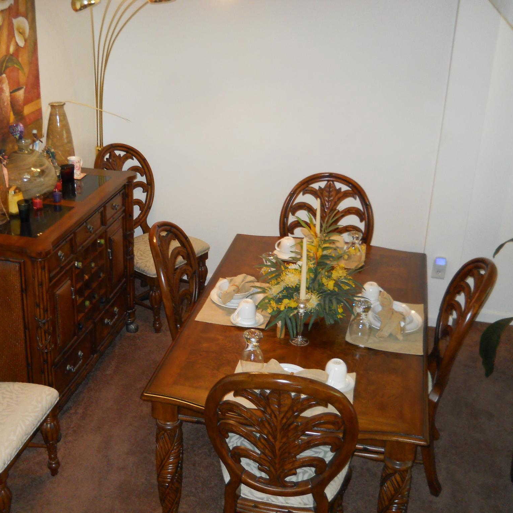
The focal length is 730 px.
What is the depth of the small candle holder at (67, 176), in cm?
417.0
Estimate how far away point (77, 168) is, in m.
4.225
